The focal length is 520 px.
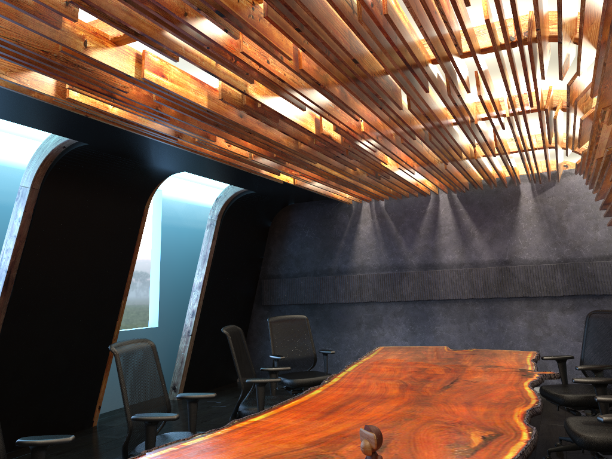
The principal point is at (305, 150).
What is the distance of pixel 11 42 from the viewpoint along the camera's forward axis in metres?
2.92

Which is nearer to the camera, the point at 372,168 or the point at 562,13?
the point at 562,13

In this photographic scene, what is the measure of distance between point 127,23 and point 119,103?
49.2 inches

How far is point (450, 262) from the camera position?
820cm

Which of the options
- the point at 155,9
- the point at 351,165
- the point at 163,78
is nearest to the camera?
the point at 155,9

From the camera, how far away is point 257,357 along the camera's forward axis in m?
9.26

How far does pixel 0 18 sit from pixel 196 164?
3.57 meters

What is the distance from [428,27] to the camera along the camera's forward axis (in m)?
3.10

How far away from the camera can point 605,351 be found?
4564mm

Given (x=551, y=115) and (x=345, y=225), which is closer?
(x=551, y=115)

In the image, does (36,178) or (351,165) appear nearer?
(36,178)

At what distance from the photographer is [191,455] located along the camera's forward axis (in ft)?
7.66

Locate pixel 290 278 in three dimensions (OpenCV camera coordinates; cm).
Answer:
(-28, 226, 932)

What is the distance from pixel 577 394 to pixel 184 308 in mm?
6434

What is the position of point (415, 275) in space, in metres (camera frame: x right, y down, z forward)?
(1.75, 1.98, 8.36)

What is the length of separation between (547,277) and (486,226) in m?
1.08

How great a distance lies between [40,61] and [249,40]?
1.26m

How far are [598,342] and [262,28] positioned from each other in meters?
4.19

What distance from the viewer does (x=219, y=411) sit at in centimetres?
699

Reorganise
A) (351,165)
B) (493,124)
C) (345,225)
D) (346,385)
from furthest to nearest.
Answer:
(345,225), (351,165), (493,124), (346,385)

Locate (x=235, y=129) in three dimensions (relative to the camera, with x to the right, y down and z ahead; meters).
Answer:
(-0.63, -0.19, 4.68)

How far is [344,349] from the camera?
28.3 feet

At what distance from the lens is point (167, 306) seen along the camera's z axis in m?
8.69
